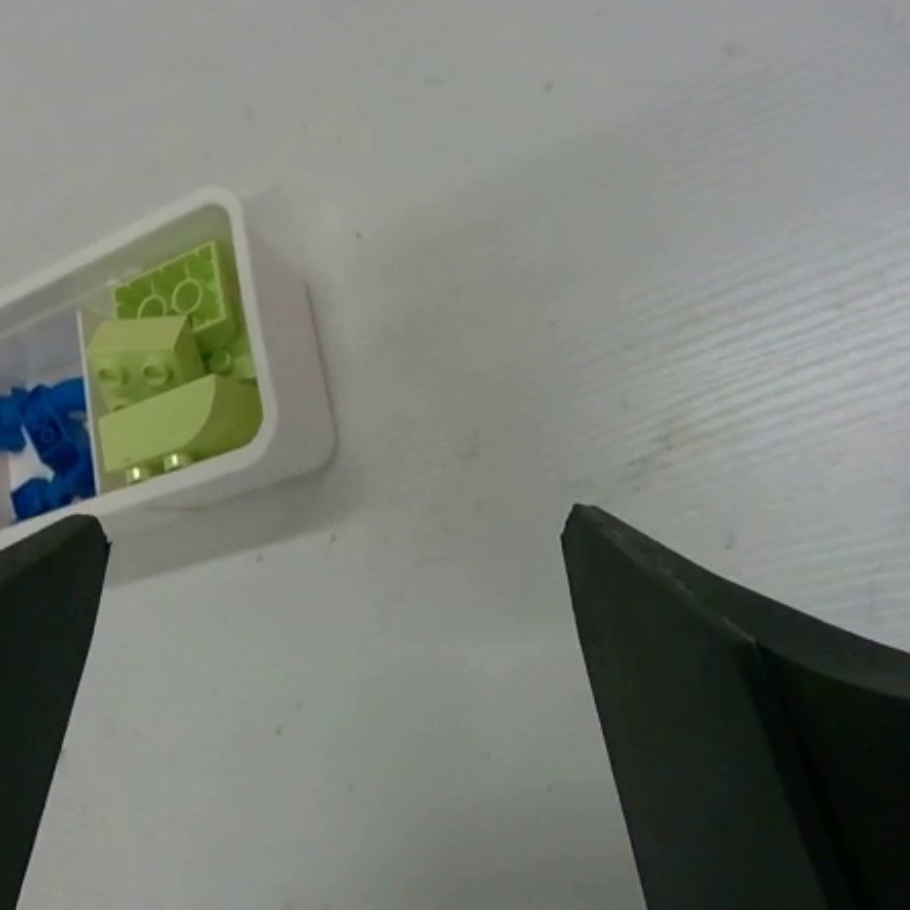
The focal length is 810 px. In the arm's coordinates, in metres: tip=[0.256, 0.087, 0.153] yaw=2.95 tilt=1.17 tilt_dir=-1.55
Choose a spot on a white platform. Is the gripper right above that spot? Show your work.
White platform: pixel (640, 203)
Spot straight below the gripper: (534, 569)
Error right in the image ≈ 0.045 m
Error up in the image ≈ 0.118 m
Image right, in the arm's axes = (cos(yaw), sin(yaw)) = (cos(2.95), sin(2.95)) = (-0.982, 0.190)
Image up, in the arm's axes = (-sin(yaw), cos(yaw)) = (-0.190, -0.982)
Move = error right · image right + error up · image up = 0.045 · (-0.982, 0.190) + 0.118 · (-0.190, -0.982) = (-0.067, -0.107) m
Target = tip + move = (0.256, 0.087) + (-0.067, -0.107) = (0.189, -0.020) m
Distance to move = √((-0.067)² + (-0.107)²) = 0.126 m
Lined up (within 0.02 m)? 0.126 ≥ 0.02, so no
